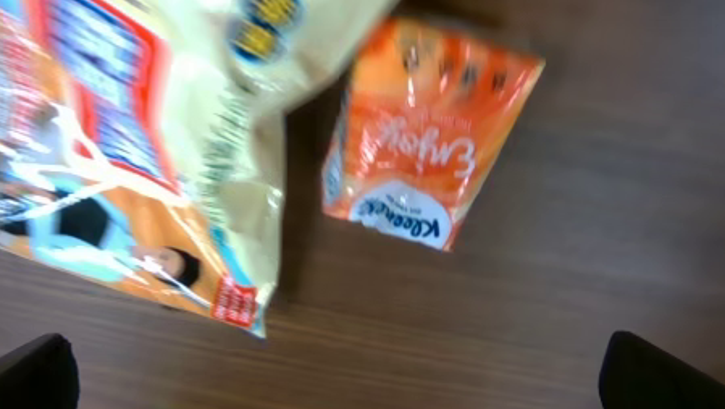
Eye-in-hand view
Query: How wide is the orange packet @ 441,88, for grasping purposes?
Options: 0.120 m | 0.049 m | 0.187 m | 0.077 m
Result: 0.049 m
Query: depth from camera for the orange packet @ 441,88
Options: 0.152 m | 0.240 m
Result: 0.152 m
